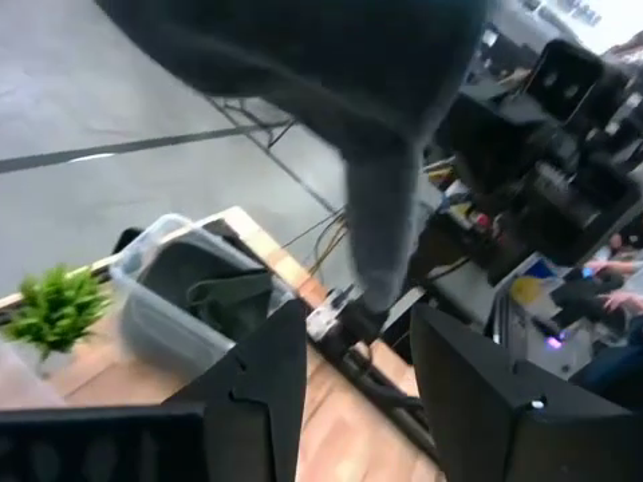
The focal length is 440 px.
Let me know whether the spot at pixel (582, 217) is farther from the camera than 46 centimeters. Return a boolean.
false

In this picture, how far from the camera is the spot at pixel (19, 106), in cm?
209.0

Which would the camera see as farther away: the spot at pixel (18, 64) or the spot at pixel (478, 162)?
spot at pixel (18, 64)

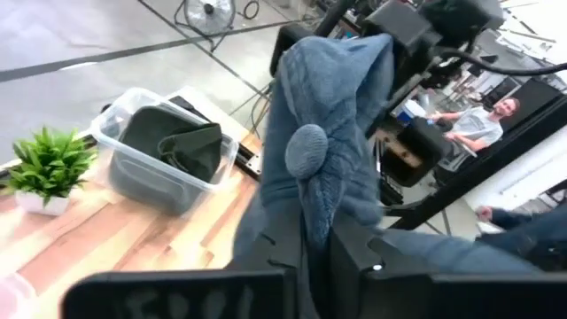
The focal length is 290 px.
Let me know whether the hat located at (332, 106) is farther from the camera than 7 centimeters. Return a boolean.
true

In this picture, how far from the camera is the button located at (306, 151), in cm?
9.7

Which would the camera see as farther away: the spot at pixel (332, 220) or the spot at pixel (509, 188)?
spot at pixel (509, 188)

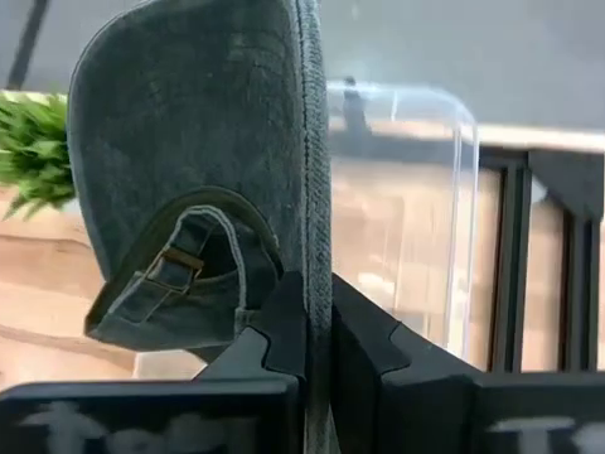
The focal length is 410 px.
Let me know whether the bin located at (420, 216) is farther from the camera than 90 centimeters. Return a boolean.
false

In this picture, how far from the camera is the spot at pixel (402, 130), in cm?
41.1

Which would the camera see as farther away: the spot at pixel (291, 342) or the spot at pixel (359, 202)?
spot at pixel (359, 202)

